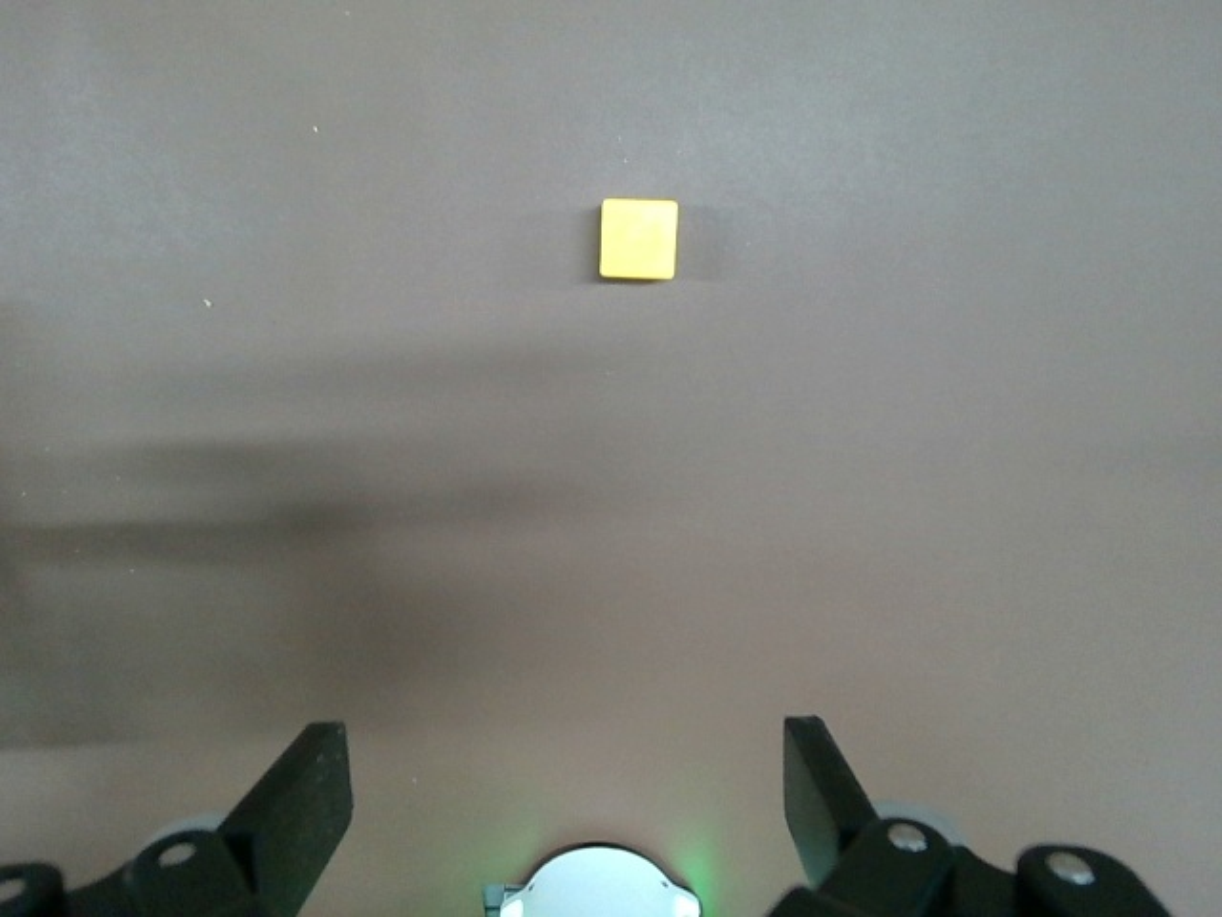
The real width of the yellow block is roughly 4.7 cm.
